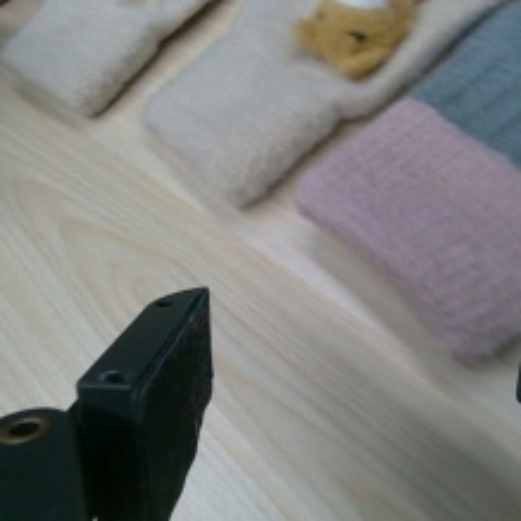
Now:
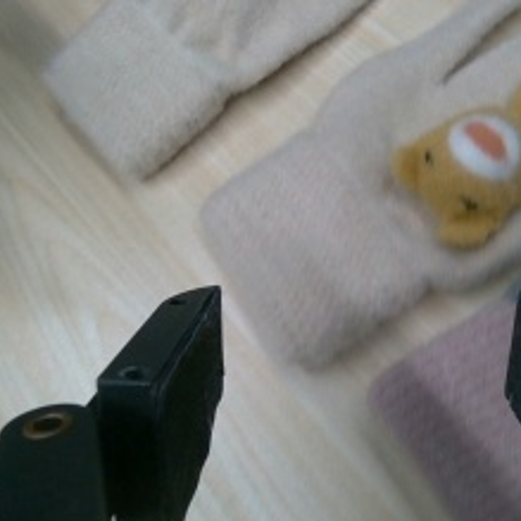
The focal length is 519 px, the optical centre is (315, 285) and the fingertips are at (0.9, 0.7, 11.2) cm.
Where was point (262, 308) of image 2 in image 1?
[197, 156]
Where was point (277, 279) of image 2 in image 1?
[206, 132]
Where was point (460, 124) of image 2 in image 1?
out of view
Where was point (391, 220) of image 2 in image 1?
[299, 75]
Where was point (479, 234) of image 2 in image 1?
[373, 60]
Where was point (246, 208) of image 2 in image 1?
[178, 97]
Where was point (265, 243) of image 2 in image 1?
[196, 116]
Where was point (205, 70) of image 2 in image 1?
[137, 17]
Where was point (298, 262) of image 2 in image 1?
[224, 117]
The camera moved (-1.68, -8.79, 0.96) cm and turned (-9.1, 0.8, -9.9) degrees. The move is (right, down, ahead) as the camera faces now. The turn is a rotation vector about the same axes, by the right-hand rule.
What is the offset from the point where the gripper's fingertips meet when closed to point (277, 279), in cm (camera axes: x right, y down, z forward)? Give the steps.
Same point in image 1: (206, 132)
Lens distortion: small
Without the rotation = (206, 132) rotated by (9.1, -0.8, 9.9) degrees = (228, 18)
Parallax in y = 18 - 279 = -261 px
Pixels from centre = 18 - 285 = -267 px
Depth = (focal length * move down - pixels from centre * move ahead) / parallax = (519 * (-8.79) - (-267) * 0.96) / (-261) = (-4562.01 - (-256.32)) / (-261) = -4305.69 / (-261) = 16.5 cm
Right of the camera = (x - centre x) * depth / focal length = (277 - 315) * 16.5 / 519 = -1.2 cm
Down from the camera = (y - centre y) * depth / focal length = (279 - 285) * 16.5 / 519 = -0.2 cm
Offset = (right, down, depth) - fingertips = (-1.2, -0.2, 16.5) - (0.9, 0.7, 11.2) = (-2.1, -0.9, 5.3) cm
Is that point where the fingertips would close? no
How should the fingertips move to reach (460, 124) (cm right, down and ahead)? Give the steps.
Same point in image 1: out of view, so can't triangulate
Estimated depth ≈ 16.1 cm
Right of the camera = (x - centre x) * depth / focal length = (460 - 315) * 16.1 / 519 = 4.5 cm
Down from the camera = (y - centre y) * depth / focal length = (124 - 285) * 16.1 / 519 = -5.0 cm
Offset = (right, down, depth) - fingertips = (4.5, -5.0, 16.1) - (0.9, 0.7, 11.2) = (3.6, -5.7, 4.9) cm
Is that point where the fingertips would close? no
